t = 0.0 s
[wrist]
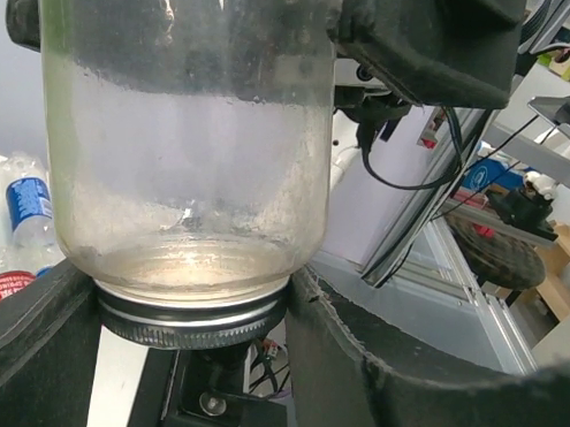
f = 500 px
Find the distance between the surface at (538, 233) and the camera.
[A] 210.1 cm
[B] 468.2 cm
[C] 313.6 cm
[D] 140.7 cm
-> D
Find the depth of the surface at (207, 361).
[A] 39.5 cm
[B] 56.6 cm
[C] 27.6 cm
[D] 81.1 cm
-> B
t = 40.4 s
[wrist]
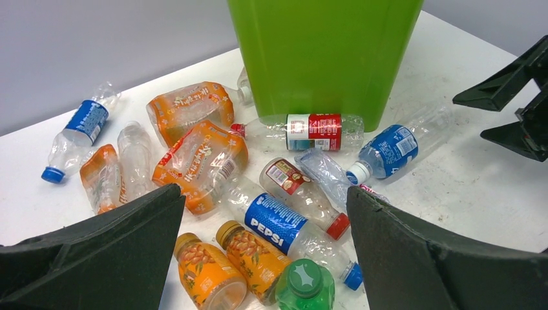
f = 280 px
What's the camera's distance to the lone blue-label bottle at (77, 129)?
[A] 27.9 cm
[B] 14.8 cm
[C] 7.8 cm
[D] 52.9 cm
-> D
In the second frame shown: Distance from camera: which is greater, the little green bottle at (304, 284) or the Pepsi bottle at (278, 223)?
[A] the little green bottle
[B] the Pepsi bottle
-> B
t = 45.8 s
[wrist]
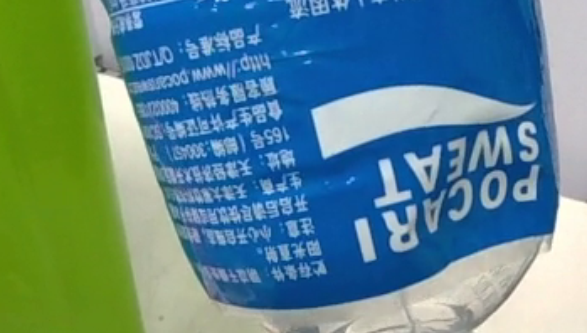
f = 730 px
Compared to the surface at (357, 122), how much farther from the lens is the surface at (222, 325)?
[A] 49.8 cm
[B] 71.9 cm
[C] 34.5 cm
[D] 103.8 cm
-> A
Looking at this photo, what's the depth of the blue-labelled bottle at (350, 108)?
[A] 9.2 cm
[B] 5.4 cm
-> A
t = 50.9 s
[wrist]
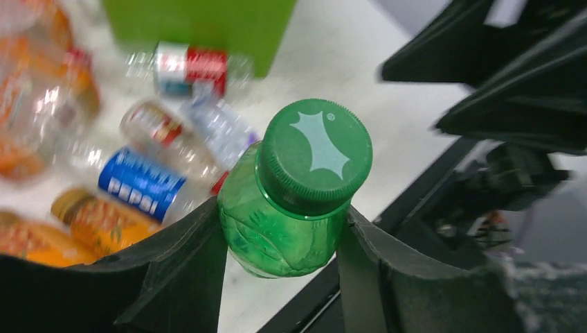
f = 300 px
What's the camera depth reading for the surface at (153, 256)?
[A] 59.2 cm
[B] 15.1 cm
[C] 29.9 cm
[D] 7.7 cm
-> D
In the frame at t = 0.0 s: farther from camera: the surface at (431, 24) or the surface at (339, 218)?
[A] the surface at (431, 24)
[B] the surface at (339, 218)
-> B
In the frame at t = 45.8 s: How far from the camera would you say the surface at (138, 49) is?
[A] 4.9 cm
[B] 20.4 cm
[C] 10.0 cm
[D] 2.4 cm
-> C
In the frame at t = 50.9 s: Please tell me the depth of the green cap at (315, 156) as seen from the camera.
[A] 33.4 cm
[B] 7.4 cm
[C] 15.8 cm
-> B
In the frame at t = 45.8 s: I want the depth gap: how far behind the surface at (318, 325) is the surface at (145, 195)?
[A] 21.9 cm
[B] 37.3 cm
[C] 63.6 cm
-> C
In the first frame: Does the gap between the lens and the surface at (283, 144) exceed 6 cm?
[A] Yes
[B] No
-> A
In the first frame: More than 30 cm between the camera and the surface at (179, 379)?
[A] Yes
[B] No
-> A
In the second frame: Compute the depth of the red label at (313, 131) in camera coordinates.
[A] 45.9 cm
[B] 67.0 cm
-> A
